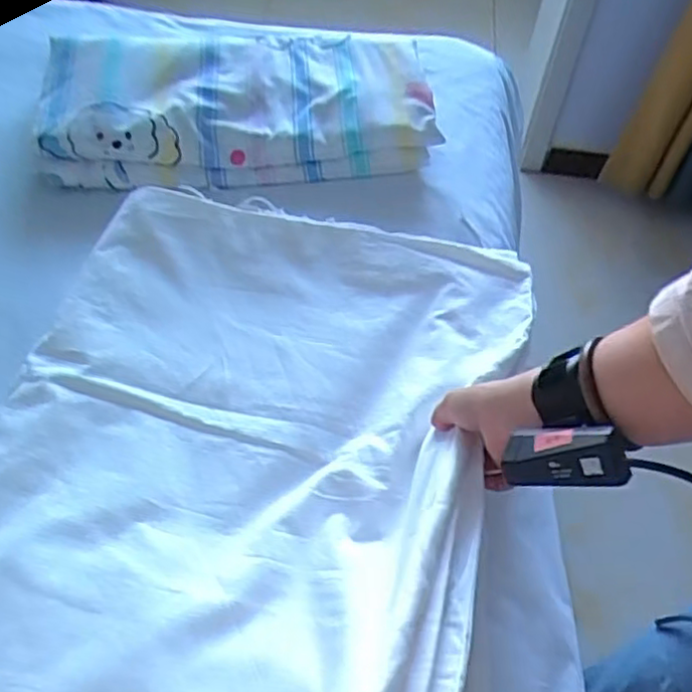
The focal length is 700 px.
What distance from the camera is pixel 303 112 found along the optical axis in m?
0.862

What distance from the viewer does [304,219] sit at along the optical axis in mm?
774

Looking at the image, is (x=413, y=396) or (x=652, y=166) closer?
(x=413, y=396)

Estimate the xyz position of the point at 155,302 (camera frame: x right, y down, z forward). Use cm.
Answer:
(-18.9, -4.3, 70.0)

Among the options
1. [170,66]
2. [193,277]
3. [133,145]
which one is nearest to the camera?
[193,277]

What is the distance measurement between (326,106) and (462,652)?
2.153ft

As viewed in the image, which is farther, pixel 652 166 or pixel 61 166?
pixel 652 166

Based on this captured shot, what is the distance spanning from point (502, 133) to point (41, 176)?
619 millimetres

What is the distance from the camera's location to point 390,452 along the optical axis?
60.0 centimetres

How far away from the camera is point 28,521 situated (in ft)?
1.783

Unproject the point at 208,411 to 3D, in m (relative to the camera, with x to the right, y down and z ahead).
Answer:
(-0.124, 0.059, 0.635)

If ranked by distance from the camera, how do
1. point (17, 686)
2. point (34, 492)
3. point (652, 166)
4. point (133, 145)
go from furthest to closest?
1. point (652, 166)
2. point (133, 145)
3. point (34, 492)
4. point (17, 686)

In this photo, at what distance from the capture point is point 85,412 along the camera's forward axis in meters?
0.614

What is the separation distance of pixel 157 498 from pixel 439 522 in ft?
0.797

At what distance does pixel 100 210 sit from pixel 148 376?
29.8 centimetres

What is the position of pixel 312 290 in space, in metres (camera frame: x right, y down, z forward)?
(-0.035, -0.058, 0.733)

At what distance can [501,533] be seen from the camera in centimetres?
60.1

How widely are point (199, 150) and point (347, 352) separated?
0.331 meters

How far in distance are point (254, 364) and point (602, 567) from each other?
83.4 cm

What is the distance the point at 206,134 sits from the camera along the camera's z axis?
0.840 meters

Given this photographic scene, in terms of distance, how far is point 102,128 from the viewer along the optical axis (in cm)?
80.3

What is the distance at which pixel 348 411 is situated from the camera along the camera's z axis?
2.115 ft
